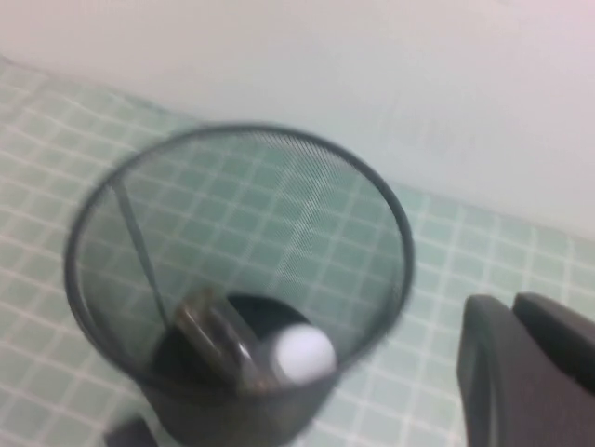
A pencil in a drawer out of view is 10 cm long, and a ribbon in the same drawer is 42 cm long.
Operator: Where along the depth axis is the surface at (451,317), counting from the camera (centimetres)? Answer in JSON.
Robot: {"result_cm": 66.5}
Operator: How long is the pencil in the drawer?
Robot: The pencil in the drawer is 10 cm long.
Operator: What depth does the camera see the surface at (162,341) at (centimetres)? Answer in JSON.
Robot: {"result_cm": 59.4}
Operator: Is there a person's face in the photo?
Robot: No
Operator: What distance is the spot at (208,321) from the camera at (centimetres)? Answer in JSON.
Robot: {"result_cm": 57.2}
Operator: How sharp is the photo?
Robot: Rather soft and blurry
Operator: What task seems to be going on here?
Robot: Probably putting items into a container or taking them out
